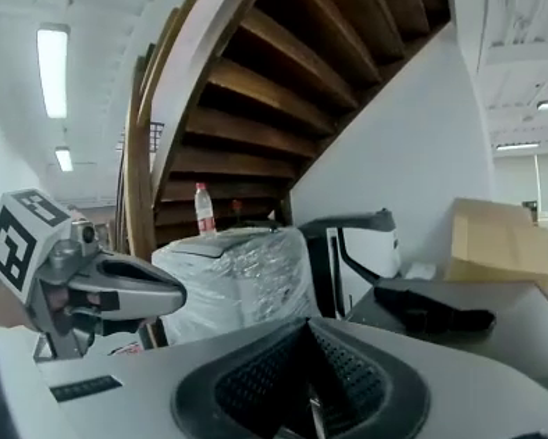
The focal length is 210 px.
What is the depth separation between the black cloth located at <433, 311> and point <131, 113>, the farther of the two?
Options: 785 millimeters | 216 millimeters | 412 millimeters
=> 785 millimeters
What's the range from the camera to point <395, 242>?
Options: 2651 millimeters | 1215 millimeters
=> 1215 millimeters
Quick one: depth of point <390, 34>?
Options: 614 millimeters | 925 millimeters
=> 925 millimeters
Measure the straight-line distance from point <313, 267> to the black cloth located at <433, 311>.
Options: 1354 millimeters | 691 millimeters | 493 millimeters | 967 millimeters
=> 967 millimeters
In this picture, how far from the camera is point <139, 264>?
Options: 80 millimeters | 49 millimeters | 131 millimeters | 214 millimeters
=> 214 millimeters
What depth would a depth sensor at the camera report for point <448, 191>?
Options: 590 millimeters | 291 millimeters | 2426 millimeters | 1196 millimeters
=> 1196 millimeters
What's the depth of point <335, 113> in this frame?
Options: 2822 millimeters | 862 millimeters | 476 millimeters | 1560 millimeters
=> 1560 millimeters
